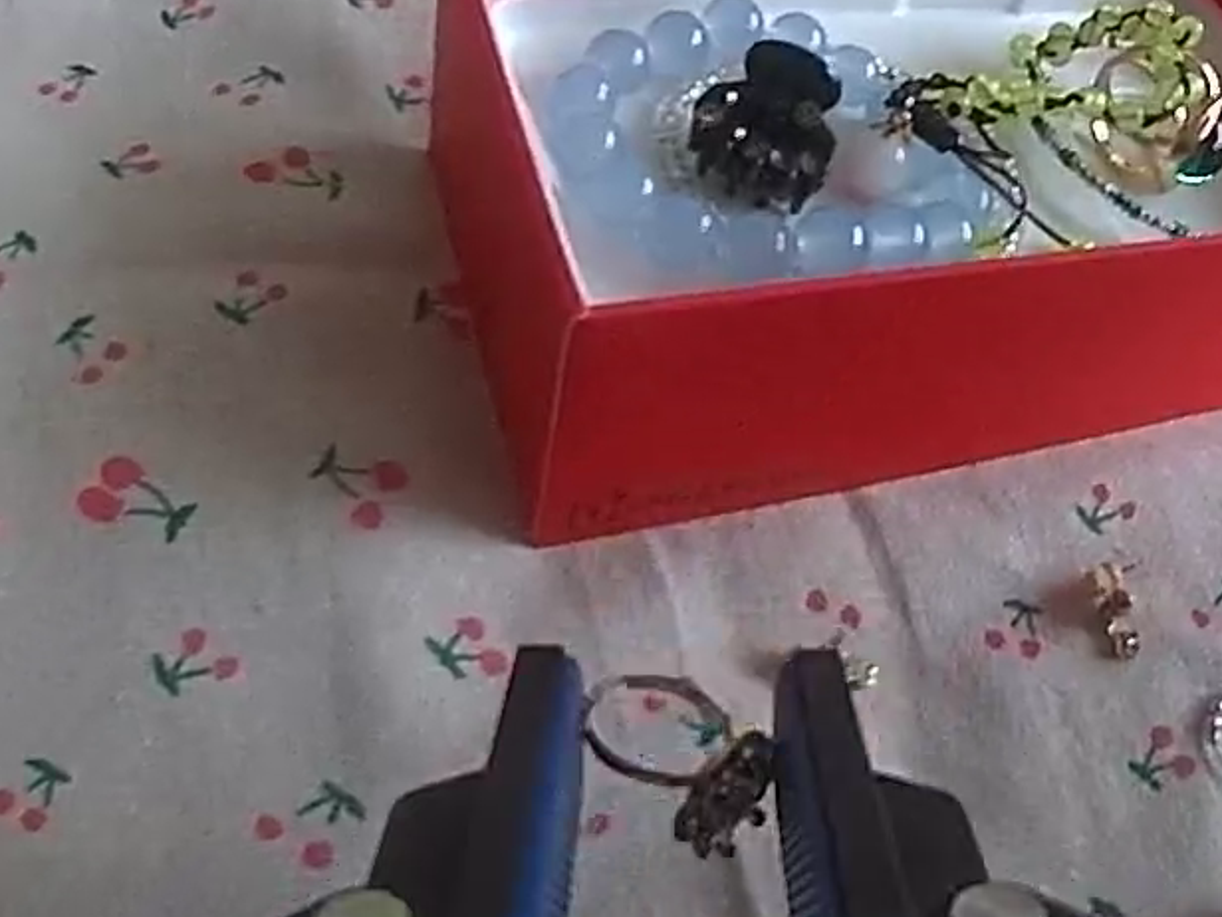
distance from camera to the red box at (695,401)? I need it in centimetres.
It's roughly 16.9cm from the lens.

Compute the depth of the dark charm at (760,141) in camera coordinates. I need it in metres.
Maybe 0.187m.

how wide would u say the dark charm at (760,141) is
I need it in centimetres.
2.2cm wide.

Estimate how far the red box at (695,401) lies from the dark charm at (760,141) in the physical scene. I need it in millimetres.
Around 45mm, point to point.

